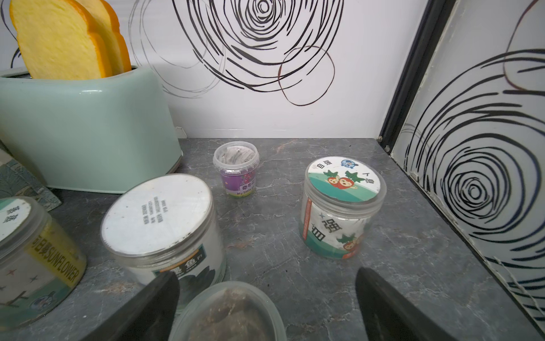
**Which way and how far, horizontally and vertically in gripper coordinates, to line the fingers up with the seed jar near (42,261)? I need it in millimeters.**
Left 210 millimeters / down 62 millimeters.

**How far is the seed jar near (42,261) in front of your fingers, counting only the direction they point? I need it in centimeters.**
5.9 centimeters.

